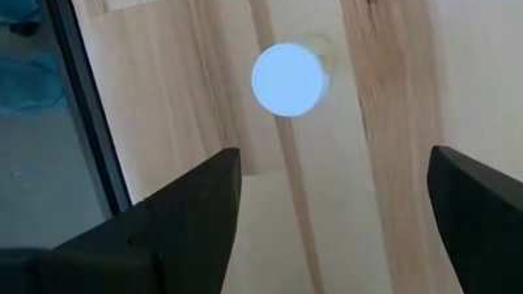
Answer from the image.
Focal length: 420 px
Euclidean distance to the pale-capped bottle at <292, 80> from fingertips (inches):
2
